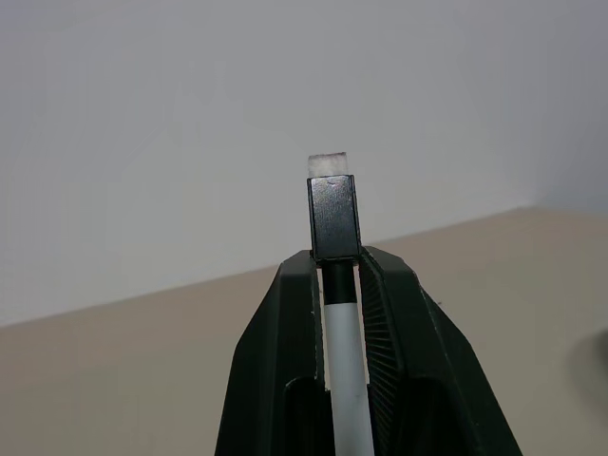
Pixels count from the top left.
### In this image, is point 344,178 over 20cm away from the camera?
No.

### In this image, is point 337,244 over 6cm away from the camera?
Yes.

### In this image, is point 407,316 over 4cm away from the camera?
Yes.

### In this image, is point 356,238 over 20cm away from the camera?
No.

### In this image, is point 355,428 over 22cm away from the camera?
No.

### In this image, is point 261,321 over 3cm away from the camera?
Yes.

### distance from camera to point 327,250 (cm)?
9.7

